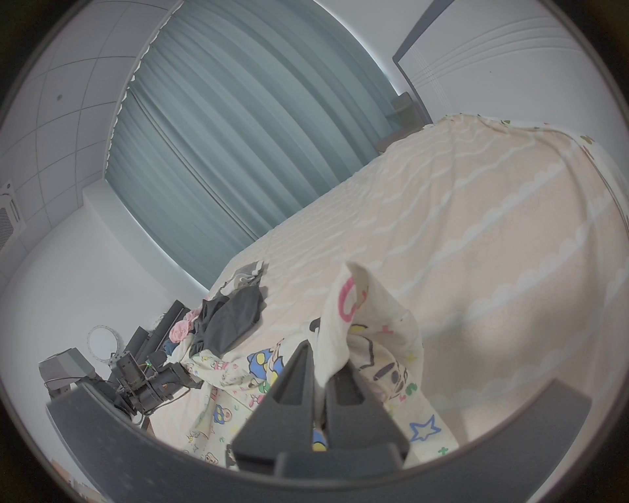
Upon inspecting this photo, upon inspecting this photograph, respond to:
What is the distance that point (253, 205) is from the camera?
1.511m

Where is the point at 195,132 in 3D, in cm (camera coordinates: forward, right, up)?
(111.2, -105.9, 105.9)

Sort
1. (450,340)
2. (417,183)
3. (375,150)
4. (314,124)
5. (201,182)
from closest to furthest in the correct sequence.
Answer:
(450,340) → (417,183) → (314,124) → (375,150) → (201,182)

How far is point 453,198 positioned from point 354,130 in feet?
4.045

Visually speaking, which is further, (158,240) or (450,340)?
(158,240)

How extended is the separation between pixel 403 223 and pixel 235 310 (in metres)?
0.514

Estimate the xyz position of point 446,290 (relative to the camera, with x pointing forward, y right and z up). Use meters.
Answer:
(0.156, 0.147, -0.044)

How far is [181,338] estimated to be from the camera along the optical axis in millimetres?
666

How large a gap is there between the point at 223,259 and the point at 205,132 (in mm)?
1474

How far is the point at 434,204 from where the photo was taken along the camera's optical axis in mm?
220

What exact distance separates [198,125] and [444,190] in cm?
178.8

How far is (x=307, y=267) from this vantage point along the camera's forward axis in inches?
19.55

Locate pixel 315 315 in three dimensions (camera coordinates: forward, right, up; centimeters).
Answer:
(32.1, 0.2, -12.5)

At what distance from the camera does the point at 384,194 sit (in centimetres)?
39.8

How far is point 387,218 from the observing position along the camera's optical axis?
1.129 feet

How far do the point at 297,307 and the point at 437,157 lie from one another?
0.443 metres

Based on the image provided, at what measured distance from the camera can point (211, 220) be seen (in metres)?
1.676

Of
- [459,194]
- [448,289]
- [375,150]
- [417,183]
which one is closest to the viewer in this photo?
[448,289]

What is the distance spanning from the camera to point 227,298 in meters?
0.583

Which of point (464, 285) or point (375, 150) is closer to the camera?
point (464, 285)

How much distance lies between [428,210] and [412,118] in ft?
3.357

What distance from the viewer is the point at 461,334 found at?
12.2 cm

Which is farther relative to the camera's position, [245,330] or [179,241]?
[179,241]
